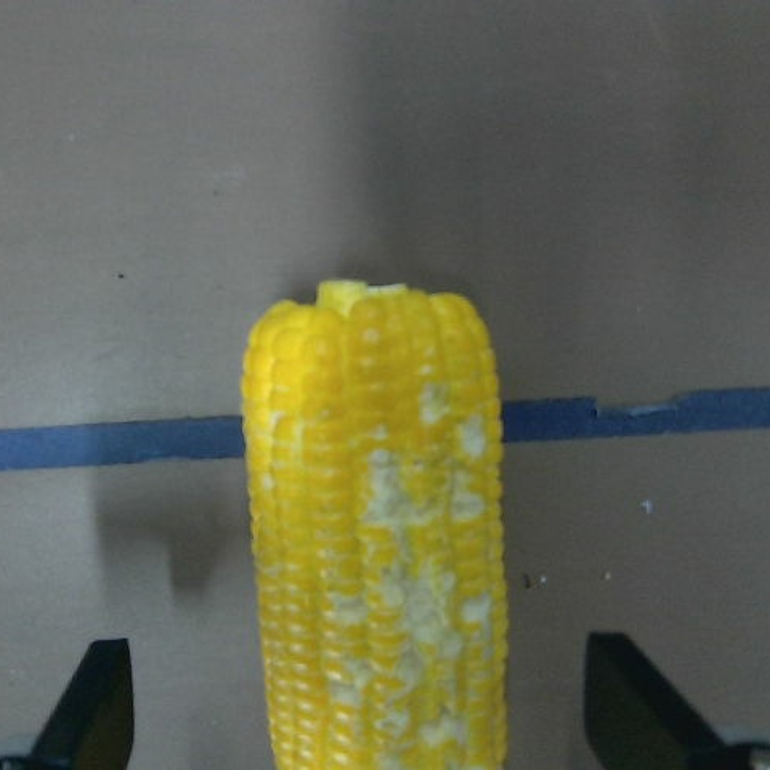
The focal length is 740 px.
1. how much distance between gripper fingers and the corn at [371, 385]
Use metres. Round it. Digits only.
0.06
